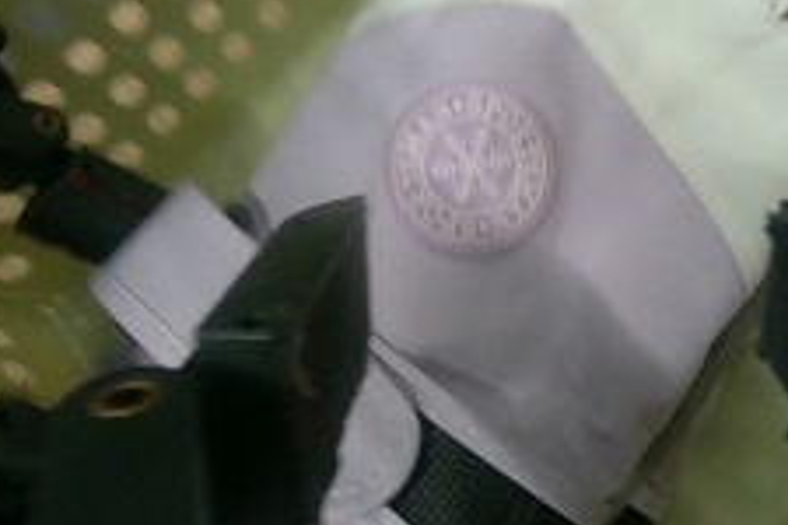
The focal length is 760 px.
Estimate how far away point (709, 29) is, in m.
0.129
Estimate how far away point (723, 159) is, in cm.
11.4
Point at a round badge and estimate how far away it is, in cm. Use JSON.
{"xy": [467, 173], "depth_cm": 11.5}
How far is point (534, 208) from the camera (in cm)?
11.3
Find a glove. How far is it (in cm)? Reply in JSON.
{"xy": [541, 173], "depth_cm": 11.4}
